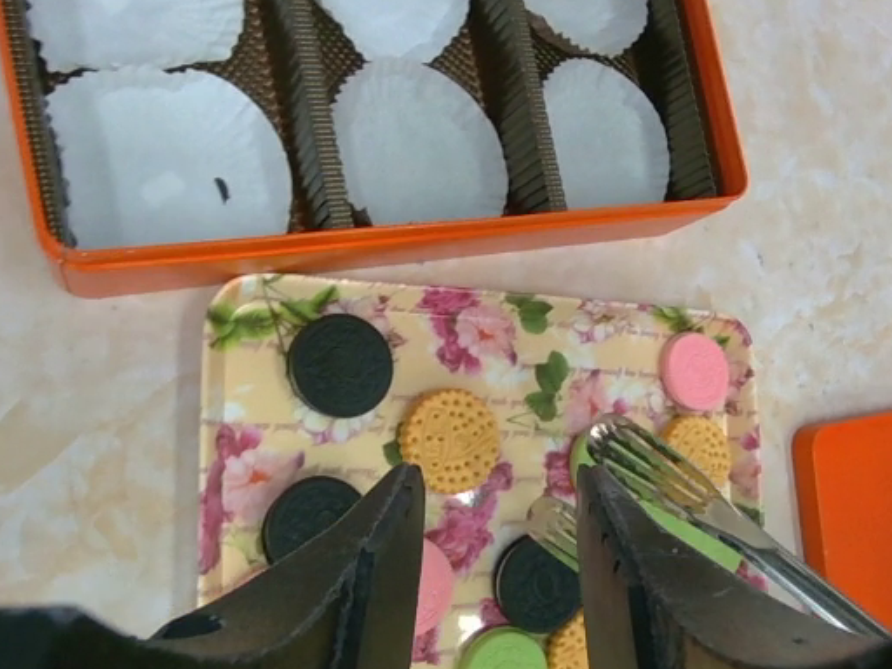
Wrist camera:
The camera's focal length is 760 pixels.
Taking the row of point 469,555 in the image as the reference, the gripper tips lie above it.
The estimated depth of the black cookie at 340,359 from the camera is 13 in.
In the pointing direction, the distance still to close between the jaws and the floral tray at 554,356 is 7 in.
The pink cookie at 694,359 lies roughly 12 in from the fingertips.
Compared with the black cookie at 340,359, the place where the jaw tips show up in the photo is lower.
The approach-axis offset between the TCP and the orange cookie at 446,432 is 5 in.
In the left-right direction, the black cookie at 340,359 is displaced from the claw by 3 in left.
